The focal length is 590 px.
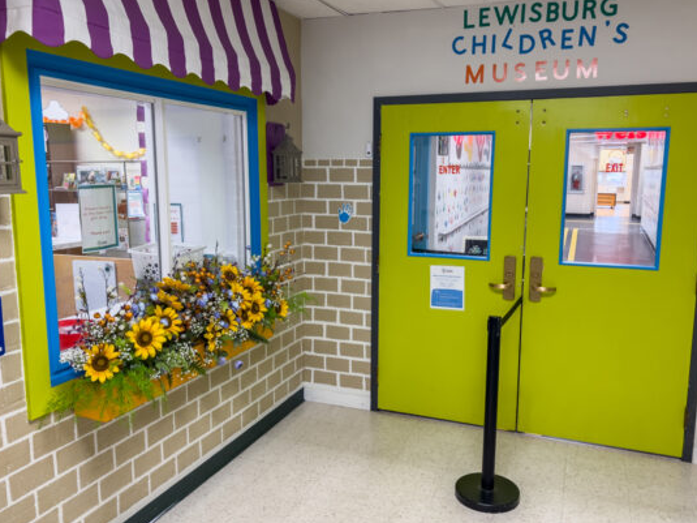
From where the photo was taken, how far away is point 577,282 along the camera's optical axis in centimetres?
359

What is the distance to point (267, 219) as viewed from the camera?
12.4ft

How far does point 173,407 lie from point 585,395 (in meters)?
2.46

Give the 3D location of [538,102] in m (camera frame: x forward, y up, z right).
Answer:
(3.51, 0.95, 1.13)

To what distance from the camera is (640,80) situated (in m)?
3.31

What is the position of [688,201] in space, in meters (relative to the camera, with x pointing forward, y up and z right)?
(3.29, 0.34, 1.90)

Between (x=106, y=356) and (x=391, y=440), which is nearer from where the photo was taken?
(x=106, y=356)

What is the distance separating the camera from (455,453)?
3.67m

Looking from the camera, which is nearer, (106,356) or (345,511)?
(106,356)

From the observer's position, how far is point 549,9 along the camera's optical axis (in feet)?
11.2

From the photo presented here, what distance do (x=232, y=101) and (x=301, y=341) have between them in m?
1.83

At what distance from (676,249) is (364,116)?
6.78 feet

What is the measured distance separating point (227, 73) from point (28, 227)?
129 centimetres

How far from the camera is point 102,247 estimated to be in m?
2.75

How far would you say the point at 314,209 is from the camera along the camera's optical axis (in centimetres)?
417

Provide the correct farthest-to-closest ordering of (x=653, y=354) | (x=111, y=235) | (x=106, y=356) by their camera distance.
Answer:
(x=653, y=354), (x=111, y=235), (x=106, y=356)

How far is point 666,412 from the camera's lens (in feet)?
11.6

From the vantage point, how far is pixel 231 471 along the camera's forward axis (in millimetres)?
3478

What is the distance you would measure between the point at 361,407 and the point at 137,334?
228 centimetres

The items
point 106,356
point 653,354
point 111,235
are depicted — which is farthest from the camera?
point 653,354

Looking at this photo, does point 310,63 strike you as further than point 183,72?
Yes

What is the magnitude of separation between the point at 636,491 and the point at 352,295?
2.08m

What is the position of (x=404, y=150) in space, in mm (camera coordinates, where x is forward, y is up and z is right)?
(3849, 723, 366)
